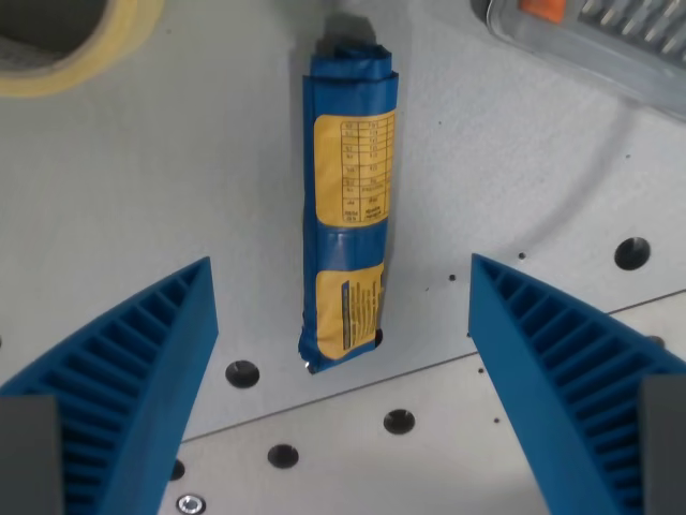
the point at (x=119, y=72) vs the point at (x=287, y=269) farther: the point at (x=287, y=269)
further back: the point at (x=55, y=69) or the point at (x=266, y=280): the point at (x=266, y=280)
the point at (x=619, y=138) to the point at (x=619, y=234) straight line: 4.9 cm
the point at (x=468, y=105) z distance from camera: 29.1 cm
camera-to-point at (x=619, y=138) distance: 30.1 cm
